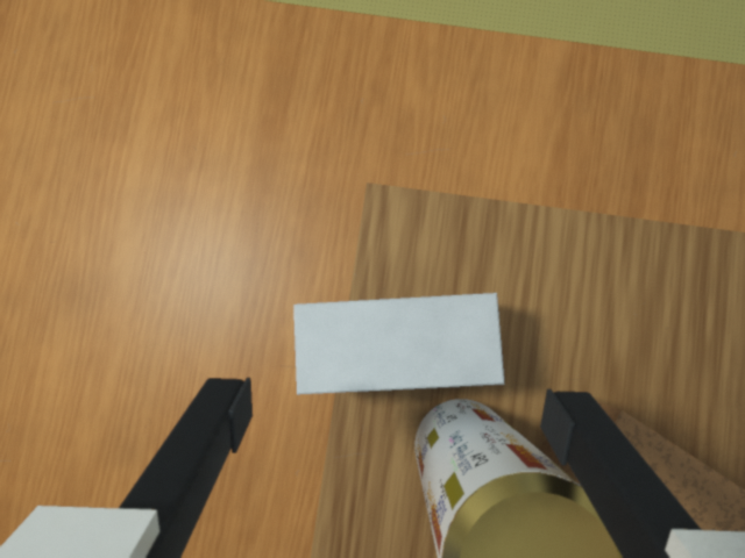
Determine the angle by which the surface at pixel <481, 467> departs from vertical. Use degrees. 0
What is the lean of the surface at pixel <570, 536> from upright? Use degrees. 90
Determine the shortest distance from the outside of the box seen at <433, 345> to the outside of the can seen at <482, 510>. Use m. 0.015
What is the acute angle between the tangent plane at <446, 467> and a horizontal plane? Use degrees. 90
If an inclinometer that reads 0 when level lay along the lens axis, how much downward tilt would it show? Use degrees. 84
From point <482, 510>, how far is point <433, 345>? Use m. 0.085
